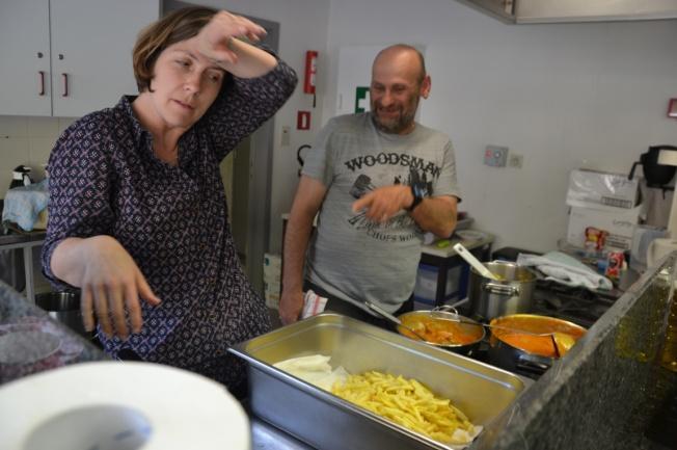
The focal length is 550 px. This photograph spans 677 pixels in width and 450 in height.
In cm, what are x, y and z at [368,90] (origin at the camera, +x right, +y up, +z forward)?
(21, 97, 398)

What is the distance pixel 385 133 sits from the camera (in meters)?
1.89

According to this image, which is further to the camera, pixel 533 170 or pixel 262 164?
pixel 262 164

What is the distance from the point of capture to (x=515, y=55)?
3363 millimetres

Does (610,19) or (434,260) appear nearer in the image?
(610,19)

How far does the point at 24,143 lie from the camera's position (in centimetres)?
315

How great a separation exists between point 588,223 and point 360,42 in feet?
6.92

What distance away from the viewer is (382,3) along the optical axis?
3.93 metres

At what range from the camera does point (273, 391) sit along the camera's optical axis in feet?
3.19

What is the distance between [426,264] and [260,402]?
2292mm

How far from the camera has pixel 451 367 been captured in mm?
1101

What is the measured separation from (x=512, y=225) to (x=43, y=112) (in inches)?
109

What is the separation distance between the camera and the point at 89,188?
3.26ft

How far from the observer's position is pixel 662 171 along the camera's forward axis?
2.82 meters

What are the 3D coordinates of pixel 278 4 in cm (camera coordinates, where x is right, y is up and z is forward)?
(-42, 156, 391)

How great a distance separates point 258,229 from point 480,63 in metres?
1.98

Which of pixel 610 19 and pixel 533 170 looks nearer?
pixel 610 19

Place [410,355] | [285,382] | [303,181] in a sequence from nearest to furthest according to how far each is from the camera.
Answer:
[285,382] → [410,355] → [303,181]

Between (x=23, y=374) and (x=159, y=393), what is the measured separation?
0.17 metres

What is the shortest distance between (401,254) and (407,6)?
2560 millimetres

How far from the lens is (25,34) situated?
272 centimetres

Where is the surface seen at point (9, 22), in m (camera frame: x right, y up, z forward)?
(-1.59, 0.98, 2.66)

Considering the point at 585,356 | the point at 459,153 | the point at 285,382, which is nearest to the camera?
the point at 585,356
